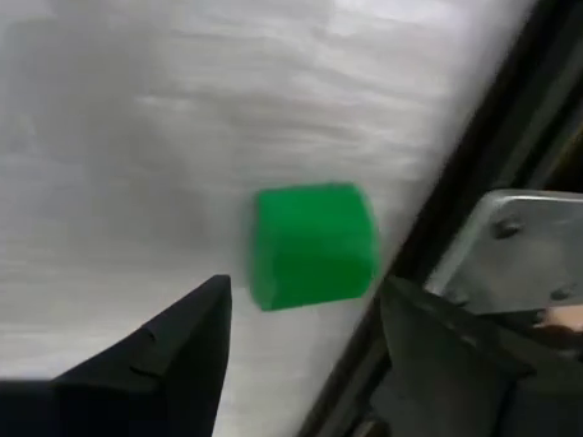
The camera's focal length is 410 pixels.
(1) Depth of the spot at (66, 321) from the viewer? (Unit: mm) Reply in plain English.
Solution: It's 123 millimeters away.
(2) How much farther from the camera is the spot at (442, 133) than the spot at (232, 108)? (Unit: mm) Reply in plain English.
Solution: Roughly 26 millimeters.
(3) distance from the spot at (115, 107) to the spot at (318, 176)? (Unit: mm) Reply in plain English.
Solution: roughly 56 millimeters
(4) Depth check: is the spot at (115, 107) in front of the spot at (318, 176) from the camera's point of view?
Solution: yes
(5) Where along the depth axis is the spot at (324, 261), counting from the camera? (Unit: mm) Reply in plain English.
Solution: 111 millimeters, roughly.
